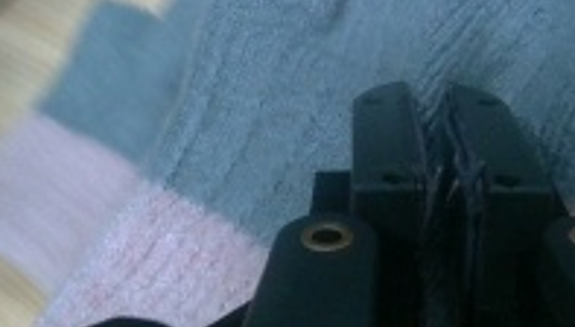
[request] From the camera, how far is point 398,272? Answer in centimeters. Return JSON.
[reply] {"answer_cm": 7.9}
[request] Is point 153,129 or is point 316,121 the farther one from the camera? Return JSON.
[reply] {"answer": "point 153,129"}
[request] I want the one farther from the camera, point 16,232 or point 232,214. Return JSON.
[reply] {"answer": "point 16,232"}
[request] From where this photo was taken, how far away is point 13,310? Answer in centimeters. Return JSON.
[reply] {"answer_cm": 24.5}
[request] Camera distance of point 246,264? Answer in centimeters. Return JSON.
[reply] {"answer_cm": 16.2}
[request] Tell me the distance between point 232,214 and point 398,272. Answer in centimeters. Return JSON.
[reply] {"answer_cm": 9.0}
